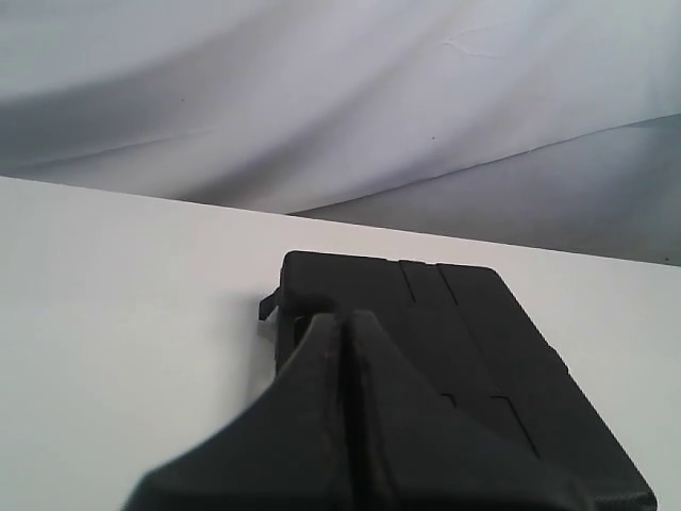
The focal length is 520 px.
Question: Can you tell how far the spot at (413, 111) is from the camera? Report lengths in inches. Tell me briefly.
Answer: Around 36.6 inches.

Question: Work out how far the spot at (335, 242) is from the camera's viewpoint. Report lengths in inches. Tell me briefly.
Answer: It's about 26.2 inches away.

Question: Which has the lower depth value, the spot at (220, 31) or the spot at (662, 290)? Tell me briefly.
Answer: The spot at (662, 290) is the nearer one.

Question: Compute the norm of the vector from the spot at (662, 290) to the spot at (413, 111). Report lengths in inches. Tell me briefly.
Answer: Straight line: 18.8 inches.

Question: Checking: how far is the spot at (403, 27) from my camera right now? Report lengths in inches. Tell me briefly.
Answer: Roughly 34.9 inches from the viewpoint.

Question: What distance separates the spot at (494, 52) from the camera? Report lengths in inches. Tell me briefly.
Answer: Approximately 35.4 inches.

Question: Distance, the spot at (335, 242) to the spot at (496, 97)? Report lengths in inches. Tell me briefly.
Answer: Somewhere around 18.0 inches.

